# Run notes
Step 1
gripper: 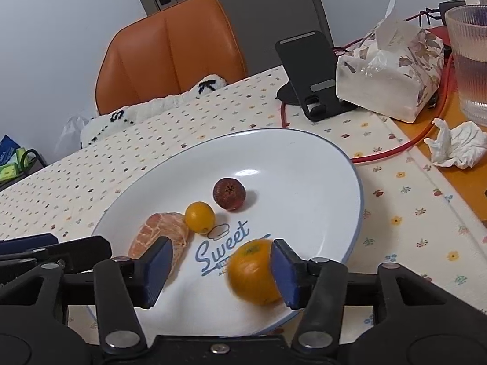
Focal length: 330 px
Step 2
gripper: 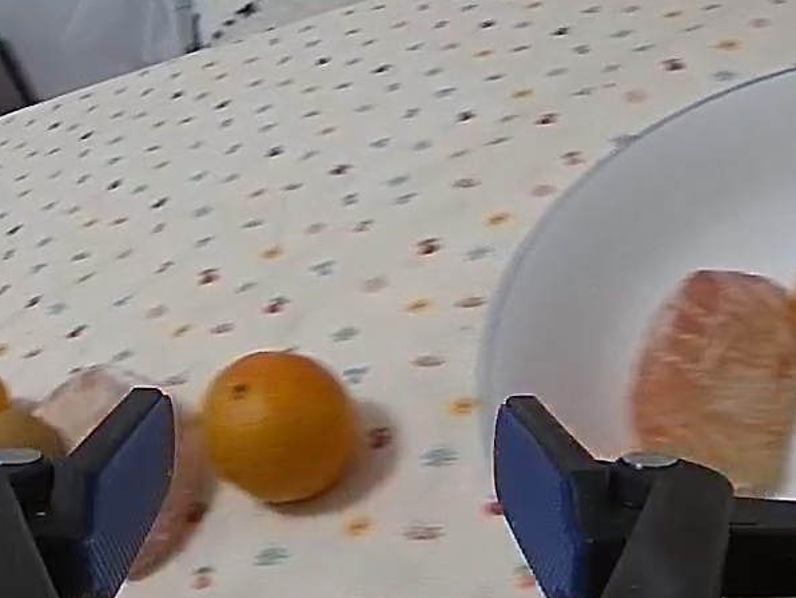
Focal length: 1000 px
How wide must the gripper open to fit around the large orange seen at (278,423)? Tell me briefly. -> Somewhere near 0.044 meters.
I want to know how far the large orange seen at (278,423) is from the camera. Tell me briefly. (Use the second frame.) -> It's about 0.249 meters away.
